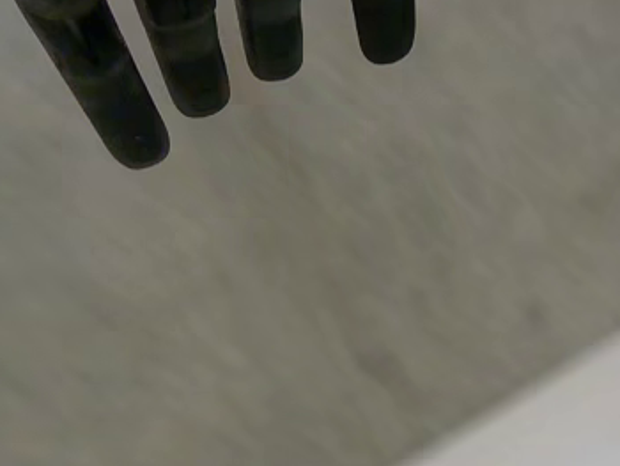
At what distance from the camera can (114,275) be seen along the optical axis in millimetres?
623

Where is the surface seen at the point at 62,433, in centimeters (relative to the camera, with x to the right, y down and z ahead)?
(-20.8, 17.1, 60.5)

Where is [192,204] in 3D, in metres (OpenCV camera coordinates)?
(-0.102, -0.023, 0.642)

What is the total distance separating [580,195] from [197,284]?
0.42m

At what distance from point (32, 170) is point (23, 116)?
1.75 inches

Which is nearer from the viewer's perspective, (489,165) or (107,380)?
(107,380)

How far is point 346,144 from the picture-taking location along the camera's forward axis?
0.68 meters

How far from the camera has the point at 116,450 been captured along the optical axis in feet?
2.02

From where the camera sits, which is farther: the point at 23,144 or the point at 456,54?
the point at 456,54

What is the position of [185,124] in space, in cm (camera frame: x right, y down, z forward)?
(-10.7, -9.3, 64.3)

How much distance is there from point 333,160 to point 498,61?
8.31 inches

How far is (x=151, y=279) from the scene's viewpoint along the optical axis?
63.0cm

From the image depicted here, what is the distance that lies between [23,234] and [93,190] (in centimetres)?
6.5

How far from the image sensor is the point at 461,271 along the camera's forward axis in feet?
2.32

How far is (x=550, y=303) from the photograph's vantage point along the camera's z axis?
0.73m

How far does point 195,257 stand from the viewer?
25.22 inches

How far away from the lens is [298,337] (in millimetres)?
660

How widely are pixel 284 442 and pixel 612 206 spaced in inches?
17.51

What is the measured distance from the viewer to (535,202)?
2.403 ft
